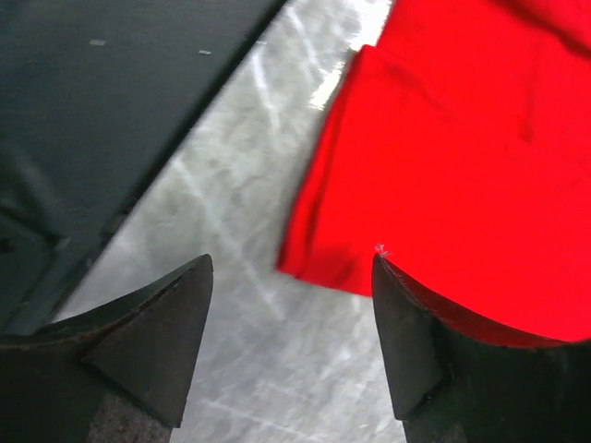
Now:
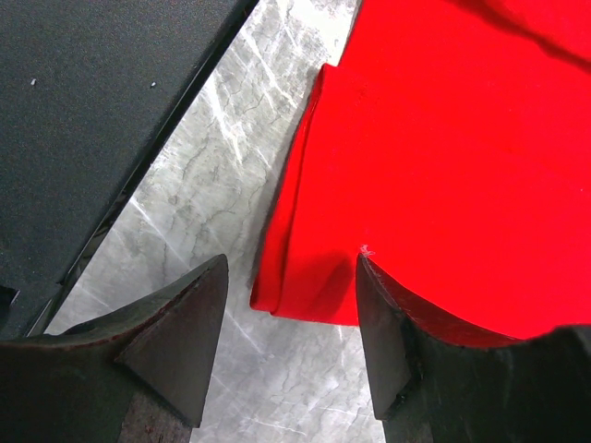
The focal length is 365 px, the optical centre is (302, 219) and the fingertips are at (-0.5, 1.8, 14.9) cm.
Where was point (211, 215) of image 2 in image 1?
[246, 180]
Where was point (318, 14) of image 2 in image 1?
out of view
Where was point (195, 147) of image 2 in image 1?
[236, 114]
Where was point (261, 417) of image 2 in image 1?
[276, 382]
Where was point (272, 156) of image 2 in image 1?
[307, 128]
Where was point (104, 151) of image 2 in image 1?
[155, 111]
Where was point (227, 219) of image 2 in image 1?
[261, 185]
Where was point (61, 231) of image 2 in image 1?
[109, 184]
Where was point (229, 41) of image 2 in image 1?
[275, 15]
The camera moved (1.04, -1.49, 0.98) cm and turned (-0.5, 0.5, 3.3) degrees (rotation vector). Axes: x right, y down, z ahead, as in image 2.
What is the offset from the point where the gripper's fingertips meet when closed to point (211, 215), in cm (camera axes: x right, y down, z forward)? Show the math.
Same point in image 1: (246, 180)
Lens distortion: small
Without the rotation = (246, 180) rotated by (0.5, -0.5, -3.3) degrees = (240, 180)
Shift in y = 180 - 215 = -35 px
Pixels from centre = 180 - 219 = -39 px
Depth = (focal length · move down - pixels from centre · move ahead) / shift = (365 · (-1.49) - (-39) · 0.98) / (-35) = (-543.85 - (-38.22)) / (-35) = -505.63 / (-35) = 14.4 cm
Right of the camera = (x - centre x) · depth / focal length = (211 - 302) · 14.4 / 365 = -3.6 cm
Down from the camera = (y - centre y) · depth / focal length = (215 - 219) · 14.4 / 365 = -0.2 cm
From the fingertips = (right, down, depth) - fingertips = (-3.6, -0.2, 14.4) - (-0.5, 1.8, 14.9) = (-3.1, -2.0, -0.5) cm
Between the fingers? maybe
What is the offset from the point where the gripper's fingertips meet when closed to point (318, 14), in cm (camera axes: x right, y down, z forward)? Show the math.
Same point in image 1: out of view, so can't triangulate
Depth by eye ≈ 13.4 cm
Right of the camera = (x - centre x) · depth / focal length = (318 - 302) · 13.4 / 365 = 0.6 cm
Down from the camera = (y - centre y) · depth / focal length = (14 - 219) · 13.4 / 365 = -7.5 cm
From the fingertips = (right, down, depth) - fingertips = (0.6, -7.5, 13.4) - (-0.5, 1.8, 14.9) = (1.1, -9.3, -1.5) cm
Between the fingers? no
